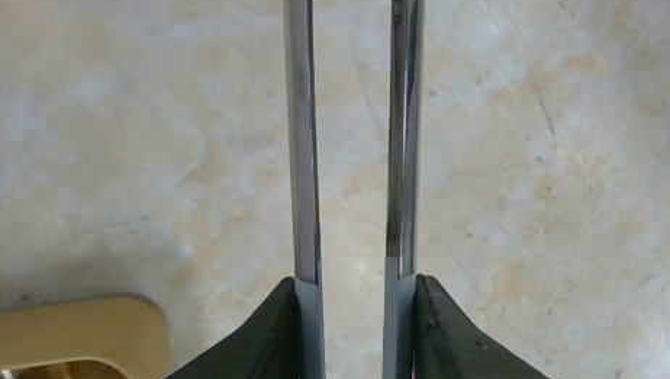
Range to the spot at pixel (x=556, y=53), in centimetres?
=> around 27.8 centimetres
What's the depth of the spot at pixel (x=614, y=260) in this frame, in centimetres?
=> around 30.5 centimetres
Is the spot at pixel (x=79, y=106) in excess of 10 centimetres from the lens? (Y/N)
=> Y
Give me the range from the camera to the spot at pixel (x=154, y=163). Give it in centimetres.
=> around 27.4 centimetres
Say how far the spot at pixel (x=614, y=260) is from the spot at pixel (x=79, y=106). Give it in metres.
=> around 0.258 metres
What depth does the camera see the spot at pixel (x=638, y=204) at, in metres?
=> around 0.299 metres
